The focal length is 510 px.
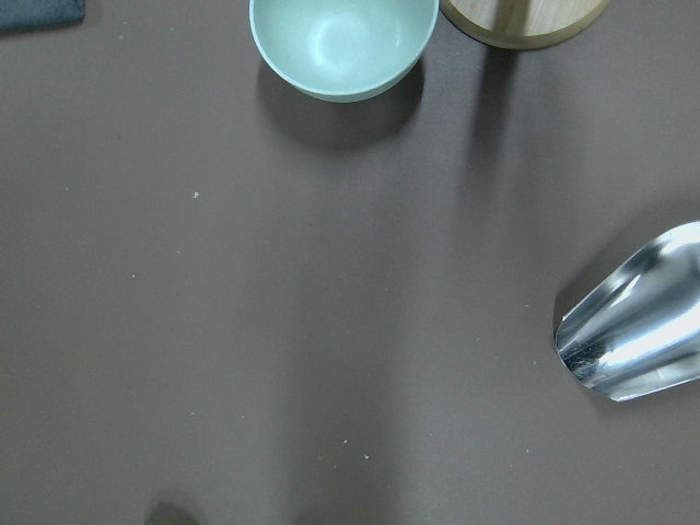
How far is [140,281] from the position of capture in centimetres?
41.4

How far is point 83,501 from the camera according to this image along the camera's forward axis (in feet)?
1.323

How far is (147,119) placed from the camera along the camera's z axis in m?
0.426

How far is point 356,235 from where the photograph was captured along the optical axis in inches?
15.64

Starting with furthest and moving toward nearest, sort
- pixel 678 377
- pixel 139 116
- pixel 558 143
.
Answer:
pixel 139 116 → pixel 558 143 → pixel 678 377

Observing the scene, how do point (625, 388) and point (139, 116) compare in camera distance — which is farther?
point (139, 116)

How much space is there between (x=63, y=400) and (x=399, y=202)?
1.038ft

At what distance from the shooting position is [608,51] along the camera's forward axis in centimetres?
38.7

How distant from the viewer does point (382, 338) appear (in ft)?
1.273

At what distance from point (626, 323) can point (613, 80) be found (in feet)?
0.604

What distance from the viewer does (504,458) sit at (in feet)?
1.215

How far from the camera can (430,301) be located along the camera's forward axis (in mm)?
386

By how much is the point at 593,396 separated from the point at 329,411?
194 millimetres

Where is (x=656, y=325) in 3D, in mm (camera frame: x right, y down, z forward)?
(213, 45, 352)

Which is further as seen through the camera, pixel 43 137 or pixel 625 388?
pixel 43 137

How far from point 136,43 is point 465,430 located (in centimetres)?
41.7

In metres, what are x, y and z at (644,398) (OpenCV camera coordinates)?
(0.211, 0.099, 0.363)

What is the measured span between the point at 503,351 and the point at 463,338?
31 mm

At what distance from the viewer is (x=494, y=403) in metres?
0.375

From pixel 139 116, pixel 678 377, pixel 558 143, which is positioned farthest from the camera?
pixel 139 116

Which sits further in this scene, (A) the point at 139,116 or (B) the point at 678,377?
(A) the point at 139,116

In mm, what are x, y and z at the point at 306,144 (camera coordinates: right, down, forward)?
(-36, -94, 408)

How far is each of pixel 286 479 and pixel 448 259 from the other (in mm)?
209
